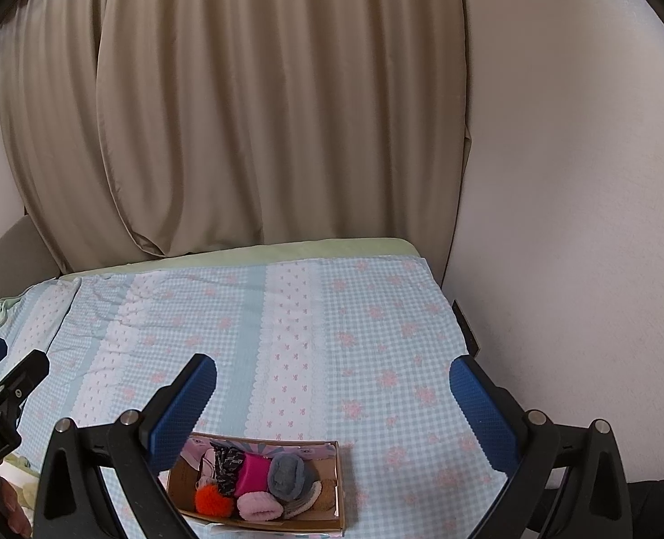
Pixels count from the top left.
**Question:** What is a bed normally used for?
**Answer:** Sleeping and resting

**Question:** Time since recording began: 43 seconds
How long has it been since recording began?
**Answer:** 43 seconds

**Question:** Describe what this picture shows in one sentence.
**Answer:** Two dark gripper jaws with blue pads reach over a bed with a pale blue and white patterned cover, where an open box holds small rolled fabric items in several colours.

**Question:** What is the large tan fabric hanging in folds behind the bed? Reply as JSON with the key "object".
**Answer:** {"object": "curtain"}

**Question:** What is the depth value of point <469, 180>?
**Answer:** ~0.831 m

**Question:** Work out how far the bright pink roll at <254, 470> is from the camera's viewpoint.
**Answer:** ~0.374 m

